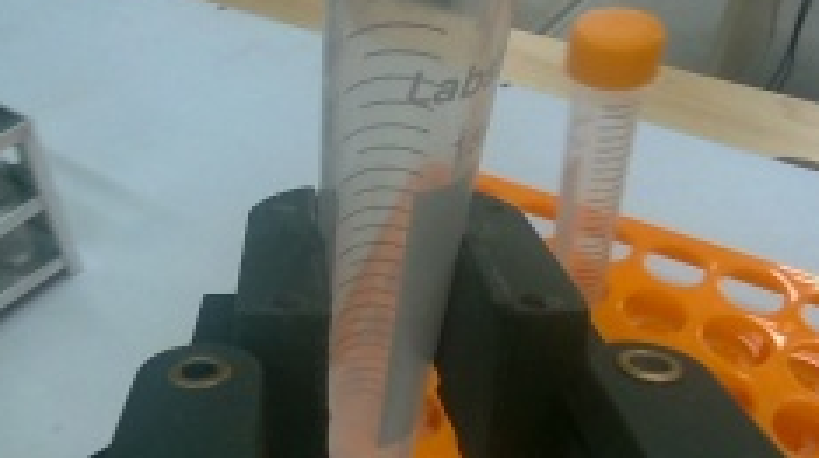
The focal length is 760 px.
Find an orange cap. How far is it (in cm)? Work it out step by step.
Pixel: (617, 43)
Endpoints: (568, 48), (663, 48)
Span in pixels = 663 − 568 = 95 px
Actual span ≈ 2.0 cm
Distance from the camera = focal length × actual span ÷ span in pixels = 760 × 2.0 ÷ 95 = 16.0 cm
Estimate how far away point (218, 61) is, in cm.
44.3
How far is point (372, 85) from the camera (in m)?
0.062
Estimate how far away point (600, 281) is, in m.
0.219
